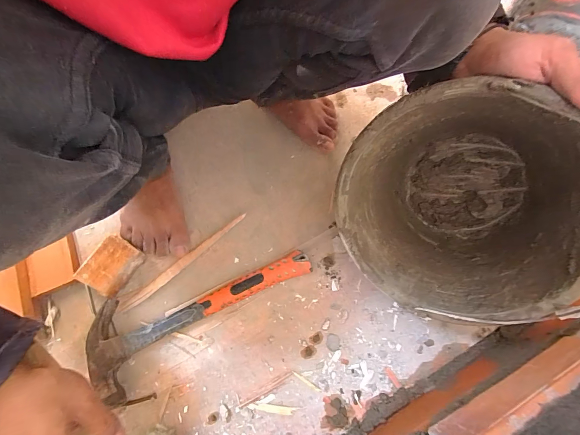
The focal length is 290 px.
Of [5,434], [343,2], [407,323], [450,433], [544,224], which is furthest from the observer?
[407,323]

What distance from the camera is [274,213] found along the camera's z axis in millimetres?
470

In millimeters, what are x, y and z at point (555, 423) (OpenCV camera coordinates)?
(239, 185, 263)

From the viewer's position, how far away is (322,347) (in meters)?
0.401

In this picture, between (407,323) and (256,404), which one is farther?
(407,323)

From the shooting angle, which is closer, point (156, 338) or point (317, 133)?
point (156, 338)

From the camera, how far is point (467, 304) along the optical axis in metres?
0.319

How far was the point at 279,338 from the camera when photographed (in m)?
0.403

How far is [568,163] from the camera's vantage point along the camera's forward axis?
295mm

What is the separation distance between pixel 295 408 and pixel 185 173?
380mm

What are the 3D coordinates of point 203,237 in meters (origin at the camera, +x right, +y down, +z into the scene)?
(-0.133, 0.030, 0.451)

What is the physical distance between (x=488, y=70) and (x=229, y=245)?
37.0 cm

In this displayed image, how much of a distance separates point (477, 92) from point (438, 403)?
356 mm

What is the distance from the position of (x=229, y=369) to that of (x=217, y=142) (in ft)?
1.157

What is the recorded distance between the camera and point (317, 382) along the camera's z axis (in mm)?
383

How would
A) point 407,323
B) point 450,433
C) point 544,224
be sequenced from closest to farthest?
1. point 450,433
2. point 544,224
3. point 407,323

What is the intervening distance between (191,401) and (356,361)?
0.726 feet

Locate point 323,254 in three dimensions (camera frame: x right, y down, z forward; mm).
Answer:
(50, 57, 447)

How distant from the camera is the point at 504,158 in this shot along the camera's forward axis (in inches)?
15.17

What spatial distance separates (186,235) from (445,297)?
1.178 feet

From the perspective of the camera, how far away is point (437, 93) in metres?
0.270

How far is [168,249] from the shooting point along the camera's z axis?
1.425 feet

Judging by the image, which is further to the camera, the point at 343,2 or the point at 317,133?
the point at 317,133
